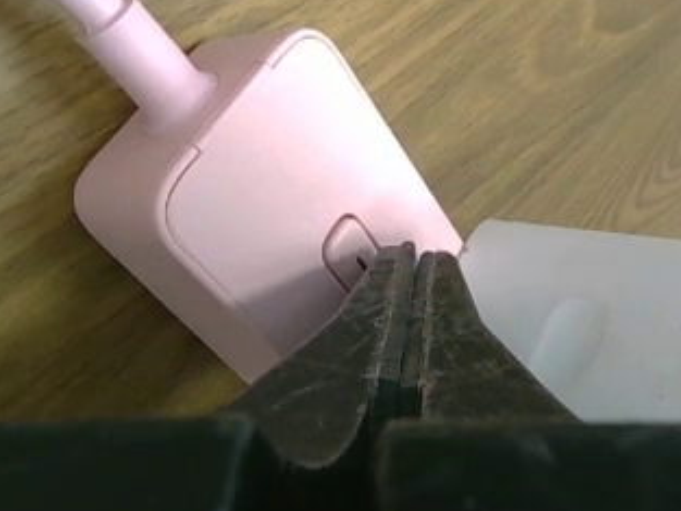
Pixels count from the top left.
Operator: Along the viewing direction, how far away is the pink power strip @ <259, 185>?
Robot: 0.129 m
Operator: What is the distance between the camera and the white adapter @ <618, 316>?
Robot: 0.132 m
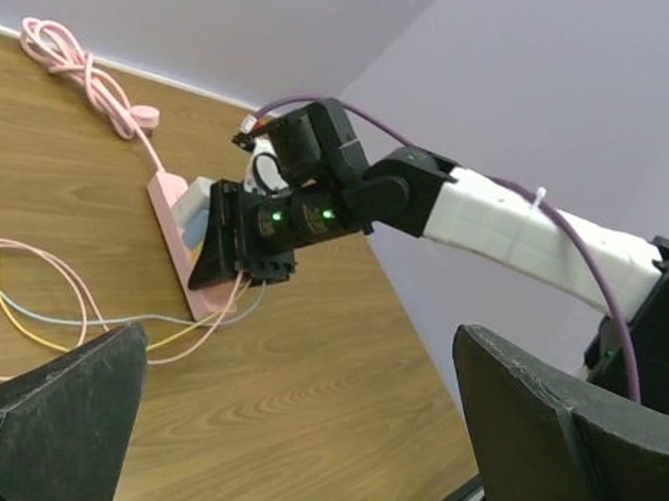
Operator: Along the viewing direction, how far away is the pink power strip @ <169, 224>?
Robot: 0.651 m
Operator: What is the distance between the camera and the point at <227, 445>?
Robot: 0.557 m
